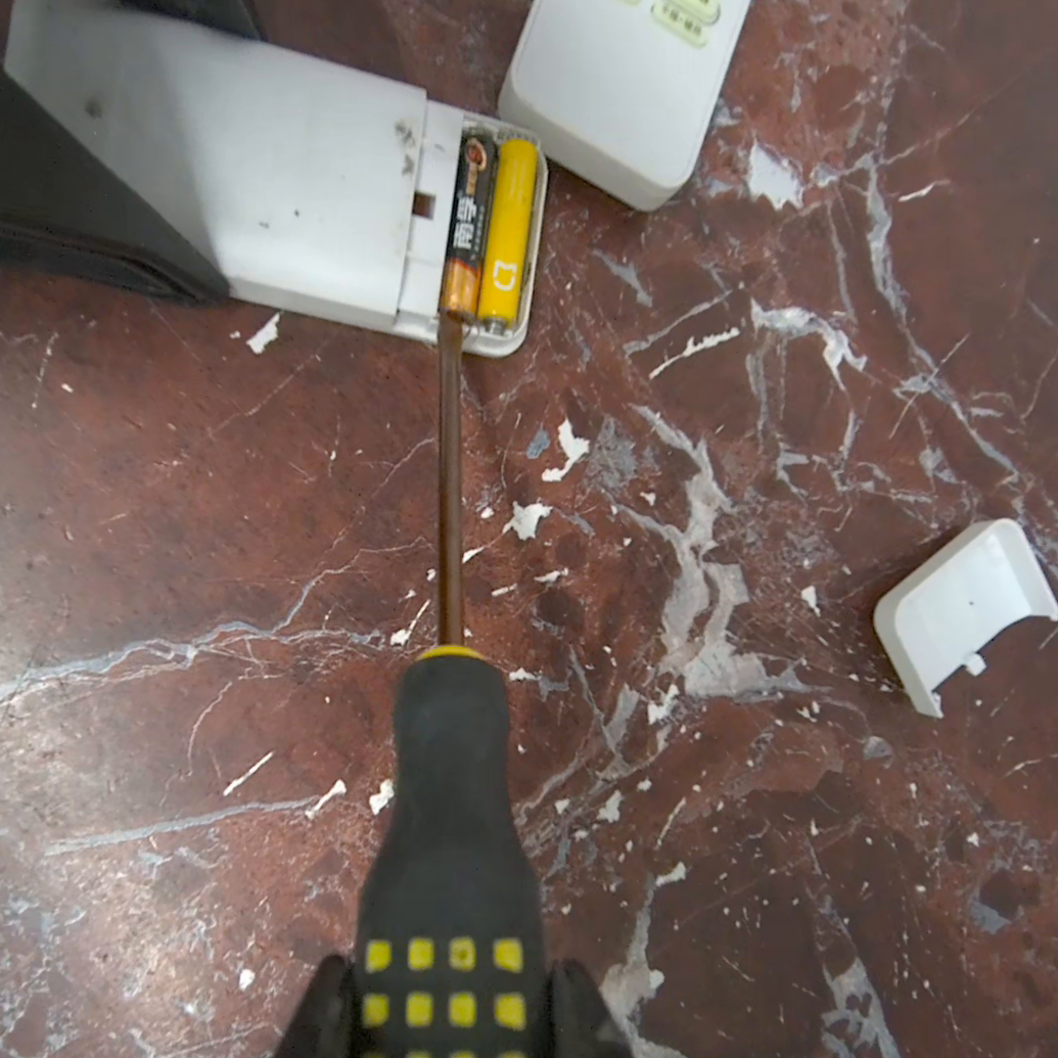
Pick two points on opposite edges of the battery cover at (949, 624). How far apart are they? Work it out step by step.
True size: about 5.9 cm
Edges: (896, 669), (1035, 552)
Size in the image = sqrt((1035 - 896)^2 + (669 - 552)^2) = 182 px
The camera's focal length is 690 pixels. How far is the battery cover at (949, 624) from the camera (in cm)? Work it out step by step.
Depth = focal length * true size / size in the image = 690 * 5.9 / 182 = 22.4 cm
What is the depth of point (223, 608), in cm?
17.8
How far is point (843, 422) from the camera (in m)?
0.216
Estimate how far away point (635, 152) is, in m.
0.181
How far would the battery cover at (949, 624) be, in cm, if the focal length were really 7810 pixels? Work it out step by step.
Depth = focal length * true size / size in the image = 7810 * 5.9 / 182 = 253.2 cm
